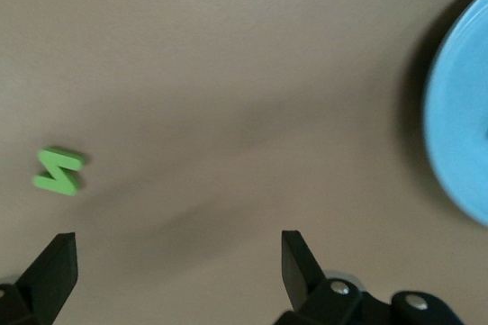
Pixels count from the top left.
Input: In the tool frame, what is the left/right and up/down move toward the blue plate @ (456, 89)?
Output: 7.6 inches right and 2.6 inches up
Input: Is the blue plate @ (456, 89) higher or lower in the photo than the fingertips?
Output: higher
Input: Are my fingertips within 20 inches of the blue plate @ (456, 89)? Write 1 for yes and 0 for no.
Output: 1
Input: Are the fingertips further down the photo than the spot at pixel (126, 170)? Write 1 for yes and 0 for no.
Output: 1
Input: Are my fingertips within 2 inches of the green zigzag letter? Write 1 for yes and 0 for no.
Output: 0
